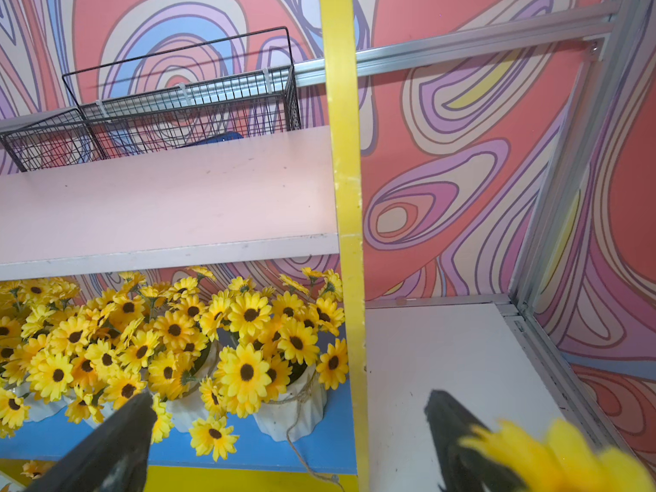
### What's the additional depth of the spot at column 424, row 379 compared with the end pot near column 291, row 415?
0.235 m

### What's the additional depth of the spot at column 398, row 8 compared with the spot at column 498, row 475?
0.355 m

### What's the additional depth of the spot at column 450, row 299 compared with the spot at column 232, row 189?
0.478 m

